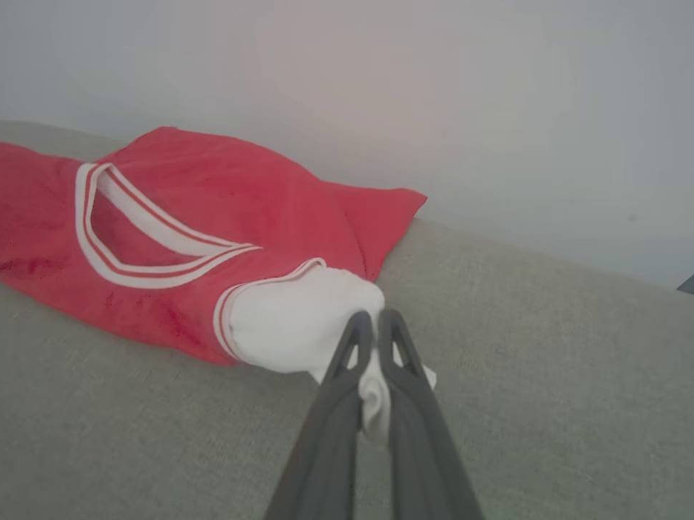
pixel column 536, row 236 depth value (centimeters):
45.9
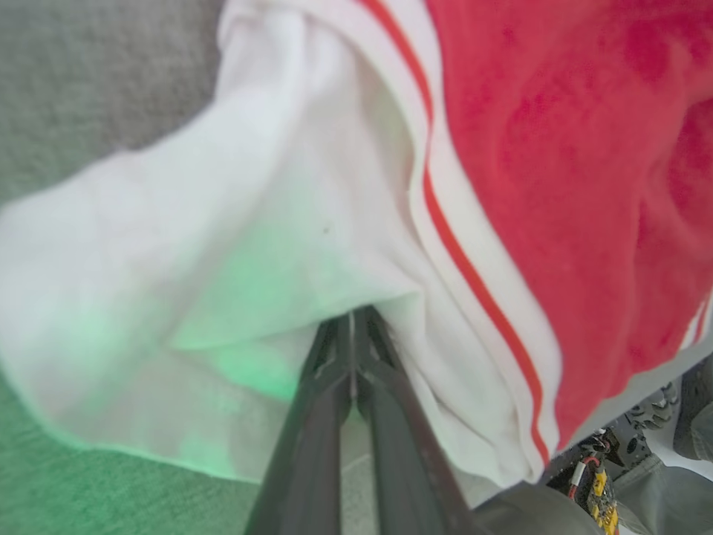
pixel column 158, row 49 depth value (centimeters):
6.3
